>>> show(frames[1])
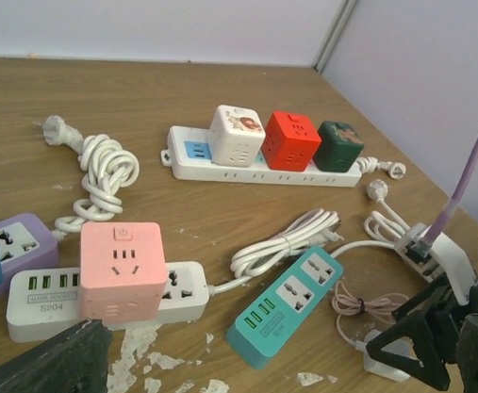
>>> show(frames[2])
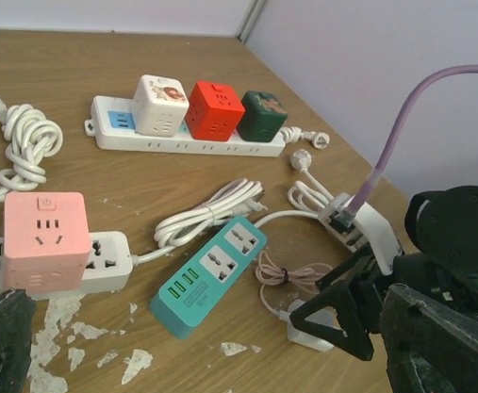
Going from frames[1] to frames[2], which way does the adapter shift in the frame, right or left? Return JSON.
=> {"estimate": "left"}
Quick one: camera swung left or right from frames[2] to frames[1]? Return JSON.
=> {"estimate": "left"}
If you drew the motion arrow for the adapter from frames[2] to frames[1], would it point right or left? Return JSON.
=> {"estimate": "right"}
